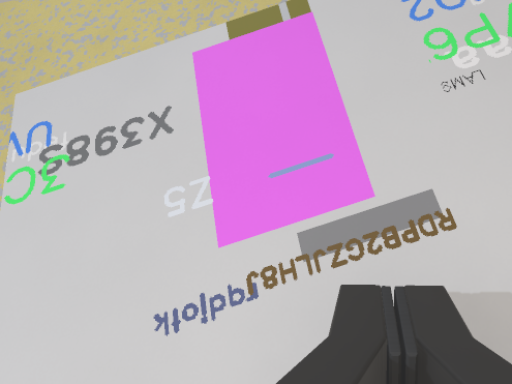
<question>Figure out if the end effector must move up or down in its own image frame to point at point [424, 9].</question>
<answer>In the picture, up.</answer>
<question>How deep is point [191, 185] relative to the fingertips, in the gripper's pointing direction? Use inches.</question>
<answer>Point [191, 185]: 2.0 in.</answer>
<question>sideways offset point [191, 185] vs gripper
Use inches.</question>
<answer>It comes to 2.3 in to the left.</answer>
